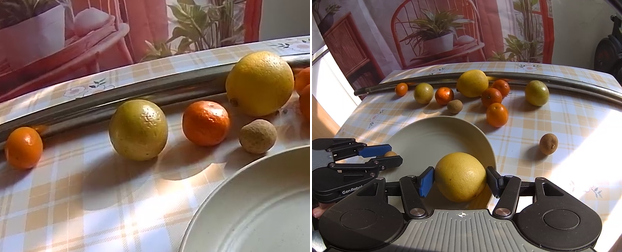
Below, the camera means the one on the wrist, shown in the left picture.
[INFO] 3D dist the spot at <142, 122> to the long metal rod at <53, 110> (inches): 4.6
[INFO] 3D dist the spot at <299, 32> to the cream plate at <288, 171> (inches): 55.8
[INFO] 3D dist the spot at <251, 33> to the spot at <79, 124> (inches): 34.0
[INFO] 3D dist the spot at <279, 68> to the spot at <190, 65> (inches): 6.2
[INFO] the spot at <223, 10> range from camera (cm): 92.6
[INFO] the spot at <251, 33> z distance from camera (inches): 41.7
